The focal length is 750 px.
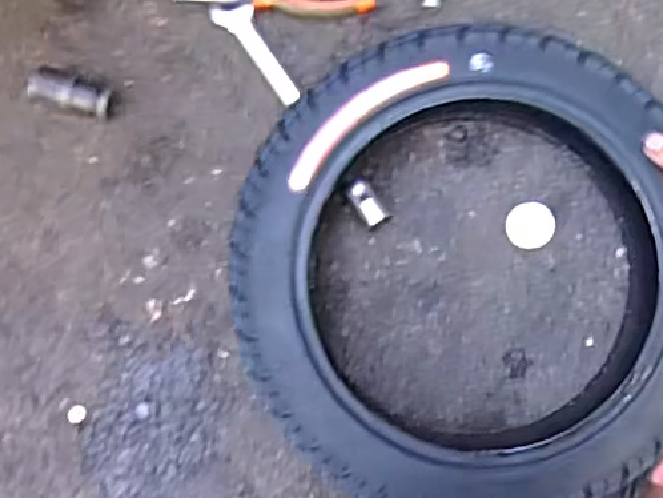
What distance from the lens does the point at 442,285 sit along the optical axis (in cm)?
59.7

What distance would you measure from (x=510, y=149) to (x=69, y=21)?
370mm

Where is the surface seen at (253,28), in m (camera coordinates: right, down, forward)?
(-0.063, -0.178, 0.615)

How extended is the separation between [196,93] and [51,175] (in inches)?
5.31

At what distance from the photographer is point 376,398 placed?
59.3 cm

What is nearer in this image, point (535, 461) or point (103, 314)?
point (535, 461)

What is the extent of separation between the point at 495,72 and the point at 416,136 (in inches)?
3.65

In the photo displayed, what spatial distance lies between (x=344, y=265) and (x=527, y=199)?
0.512 feet

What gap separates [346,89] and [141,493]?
0.351m

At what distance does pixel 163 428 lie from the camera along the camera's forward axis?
0.597 metres

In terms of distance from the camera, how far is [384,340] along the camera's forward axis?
0.595 meters

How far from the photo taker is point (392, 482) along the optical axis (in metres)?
0.524

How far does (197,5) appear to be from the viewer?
61.6 cm

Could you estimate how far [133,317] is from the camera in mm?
605

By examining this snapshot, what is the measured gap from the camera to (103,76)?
617 mm

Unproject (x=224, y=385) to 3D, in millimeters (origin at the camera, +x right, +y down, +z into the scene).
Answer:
(-86, 109, 599)

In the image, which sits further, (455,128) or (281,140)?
(455,128)

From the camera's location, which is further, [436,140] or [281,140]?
[436,140]

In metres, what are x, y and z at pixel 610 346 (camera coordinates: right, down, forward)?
(0.221, 0.077, 0.584)

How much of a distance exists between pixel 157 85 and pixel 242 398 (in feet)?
0.861

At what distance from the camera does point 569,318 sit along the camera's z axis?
0.592 m
